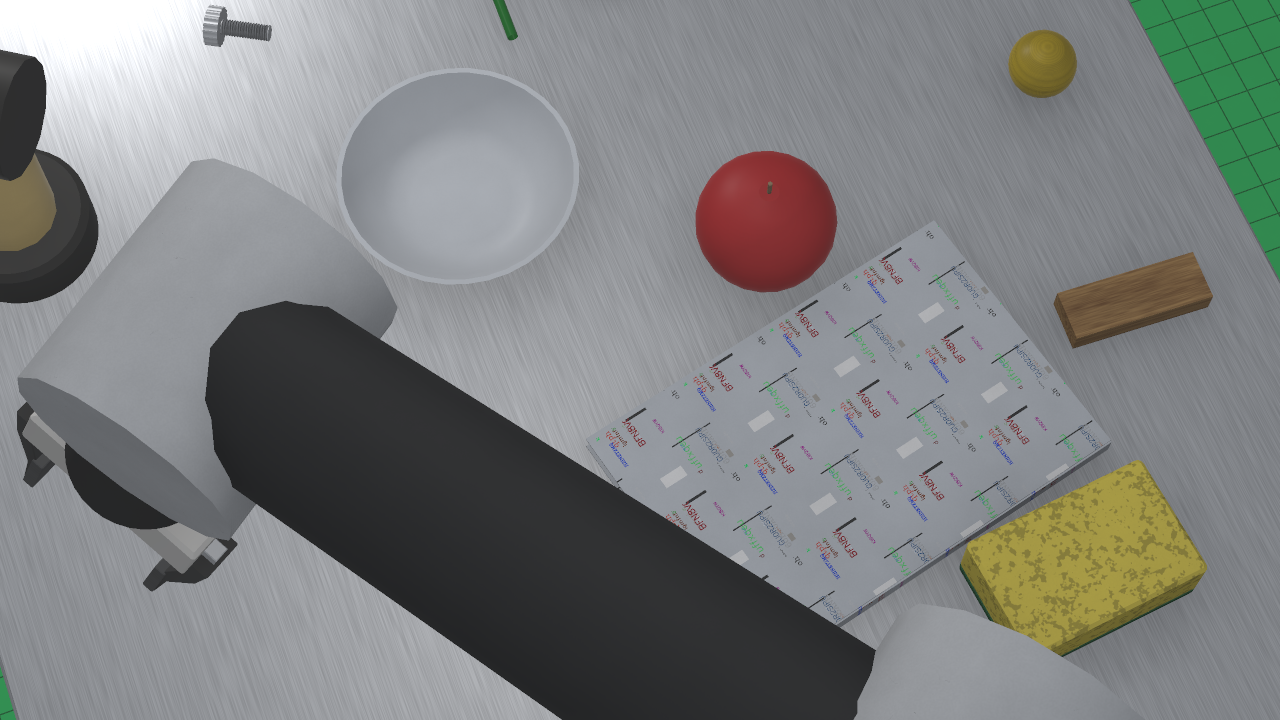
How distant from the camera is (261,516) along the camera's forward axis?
1.390 meters

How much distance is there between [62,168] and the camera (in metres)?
1.435

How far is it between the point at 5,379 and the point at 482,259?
276mm

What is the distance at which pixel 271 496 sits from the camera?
38.13 inches

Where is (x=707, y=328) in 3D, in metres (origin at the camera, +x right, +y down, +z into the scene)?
(0.038, -0.018, 1.435)

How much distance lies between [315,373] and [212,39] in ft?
1.896

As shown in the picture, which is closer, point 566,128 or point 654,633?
point 654,633

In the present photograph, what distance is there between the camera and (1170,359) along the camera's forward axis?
4.687 feet

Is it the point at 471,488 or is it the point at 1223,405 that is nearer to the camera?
the point at 471,488

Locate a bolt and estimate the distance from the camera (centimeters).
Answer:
(224, 27), 149.4 centimeters

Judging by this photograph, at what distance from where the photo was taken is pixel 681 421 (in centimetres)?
140.0

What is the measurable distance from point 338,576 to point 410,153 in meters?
0.258

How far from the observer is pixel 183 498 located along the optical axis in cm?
101.2

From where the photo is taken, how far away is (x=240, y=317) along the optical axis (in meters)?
0.988

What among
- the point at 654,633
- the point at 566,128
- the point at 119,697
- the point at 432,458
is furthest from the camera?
the point at 566,128

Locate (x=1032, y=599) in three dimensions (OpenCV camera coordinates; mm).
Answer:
(207, 126, 1333)

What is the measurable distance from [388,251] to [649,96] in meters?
0.186

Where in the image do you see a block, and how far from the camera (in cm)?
[1132, 300], 142.7 cm

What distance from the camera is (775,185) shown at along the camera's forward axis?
4.556 feet
